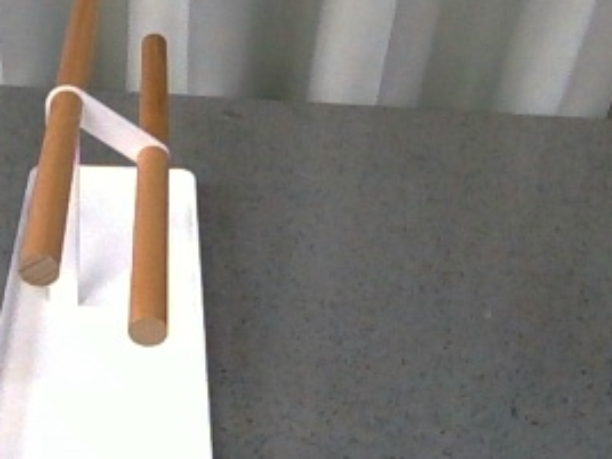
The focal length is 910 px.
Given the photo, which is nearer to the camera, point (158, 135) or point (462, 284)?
point (158, 135)

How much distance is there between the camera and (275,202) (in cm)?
60.7

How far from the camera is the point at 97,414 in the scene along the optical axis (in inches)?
16.95

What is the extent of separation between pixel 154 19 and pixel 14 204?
189 mm

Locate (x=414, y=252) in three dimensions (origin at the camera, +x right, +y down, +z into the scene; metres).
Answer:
(0.065, 0.013, 0.582)

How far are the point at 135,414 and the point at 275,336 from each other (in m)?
0.096

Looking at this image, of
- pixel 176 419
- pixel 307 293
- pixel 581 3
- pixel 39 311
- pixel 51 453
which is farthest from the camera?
pixel 581 3

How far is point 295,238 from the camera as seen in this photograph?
0.575 metres

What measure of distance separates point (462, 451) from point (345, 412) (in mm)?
56

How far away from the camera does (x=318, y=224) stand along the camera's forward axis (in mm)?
591

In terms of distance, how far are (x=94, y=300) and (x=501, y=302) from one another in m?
0.233

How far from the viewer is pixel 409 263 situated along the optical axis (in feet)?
1.877

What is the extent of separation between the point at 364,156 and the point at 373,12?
0.347 ft

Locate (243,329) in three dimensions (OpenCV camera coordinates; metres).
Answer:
(-0.035, 0.054, 0.501)

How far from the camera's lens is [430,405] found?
1.564 feet

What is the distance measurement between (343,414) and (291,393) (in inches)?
1.07

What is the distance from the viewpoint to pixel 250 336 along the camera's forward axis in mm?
497

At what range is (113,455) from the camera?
16.31 inches

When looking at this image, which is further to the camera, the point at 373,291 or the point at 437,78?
the point at 437,78

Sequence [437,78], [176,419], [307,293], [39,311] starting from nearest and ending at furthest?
[176,419], [39,311], [307,293], [437,78]

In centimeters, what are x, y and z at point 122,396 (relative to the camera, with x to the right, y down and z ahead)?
(-8.9, 8.1, 44.2)

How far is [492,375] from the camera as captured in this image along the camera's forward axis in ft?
1.645

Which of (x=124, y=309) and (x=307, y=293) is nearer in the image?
(x=124, y=309)
